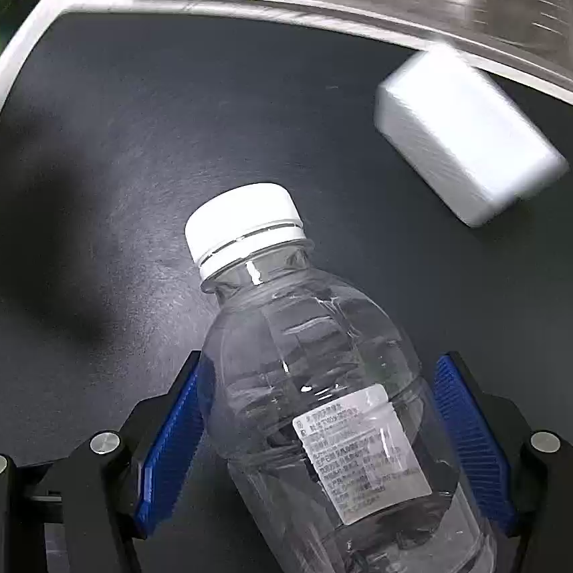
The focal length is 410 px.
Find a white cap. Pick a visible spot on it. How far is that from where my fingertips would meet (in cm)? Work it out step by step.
Where the fingertips would meet: at (329, 373), depth ≈ 12.9 cm
White cap: at (245, 220), depth ≈ 10.8 cm
Ahead = object depth − fingertip depth = 10.8 − 12.9 = -2.1 cm
Right of the fingertips ≈ -2.2 cm
Down from the fingertips ≈ -4.7 cm
Straight-line distance = √(ahead² + right² + down²) = √((-2.1)² + (-2.2)² + (-4.7)²) = 5.6 cm
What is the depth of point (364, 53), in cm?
21.3
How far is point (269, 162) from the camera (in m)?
0.188
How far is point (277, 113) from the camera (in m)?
0.196
